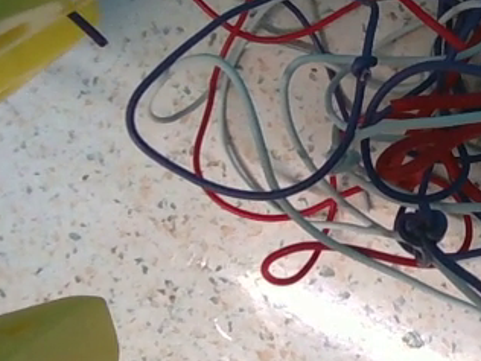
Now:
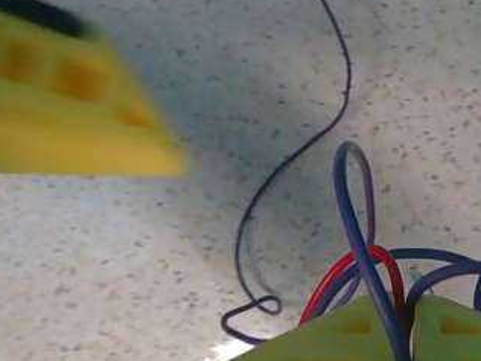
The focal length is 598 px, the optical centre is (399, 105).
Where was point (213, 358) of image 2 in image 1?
[223, 356]
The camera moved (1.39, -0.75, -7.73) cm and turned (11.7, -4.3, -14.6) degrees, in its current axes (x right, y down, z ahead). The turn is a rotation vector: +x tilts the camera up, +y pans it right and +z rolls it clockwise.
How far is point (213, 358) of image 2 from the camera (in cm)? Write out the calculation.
Match in image 1: (223, 356)
Lens distortion: small
Without the rotation = (223, 356) rotated by (-11.7, 4.3, 14.6) degrees = (177, 451)
Shift in y = 451 - 358 = 93 px
Pixels from centre = 451 - 105 = 346 px
Depth = (focal length × move down - pixels from centre × move ahead) / shift = (598 × (-0.75) - 346 × (-7.73)) / 93 = (-448.5 - (-2674.58)) / 93 = 2226.08 / 93 = 23.9 cm
